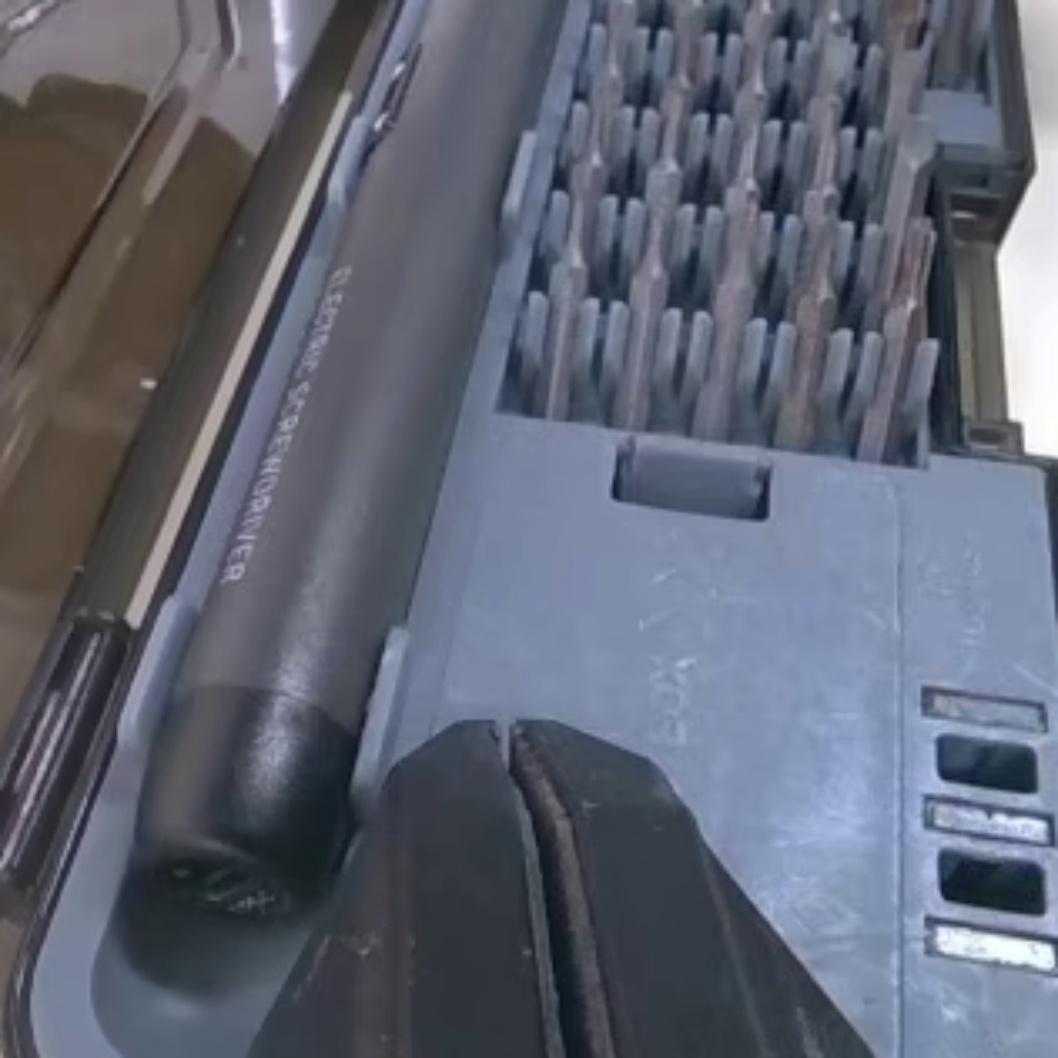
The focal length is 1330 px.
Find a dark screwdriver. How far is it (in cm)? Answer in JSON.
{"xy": [336, 426], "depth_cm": 12.1}
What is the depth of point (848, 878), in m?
0.101
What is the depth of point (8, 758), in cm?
11.0
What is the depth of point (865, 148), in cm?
15.3
